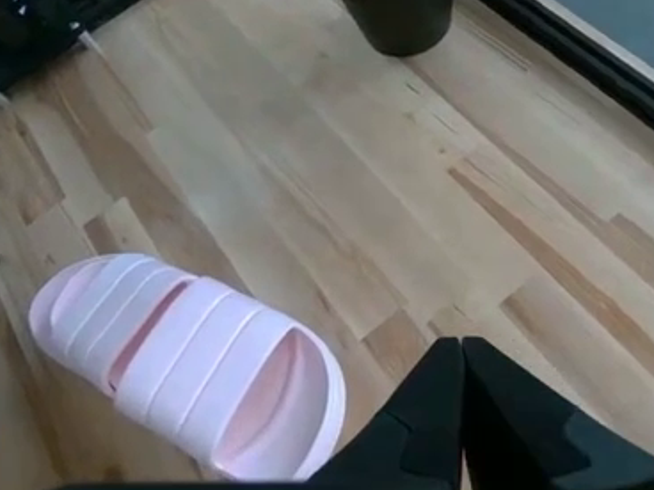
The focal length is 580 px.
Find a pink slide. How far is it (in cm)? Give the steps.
Location: (196, 368)
Endpoints: (153, 428), (232, 290)
Apparent span = sqrt((232 - 153)^2 + (428 - 290)^2) = 159 px
Physical span ≈ 9.2 cm
Distance = focal length * physical span / apparent span = 580 * 9.2 / 159 = 33.6 cm
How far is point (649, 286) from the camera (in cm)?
40.3
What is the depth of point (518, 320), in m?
0.41
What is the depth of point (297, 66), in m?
0.56
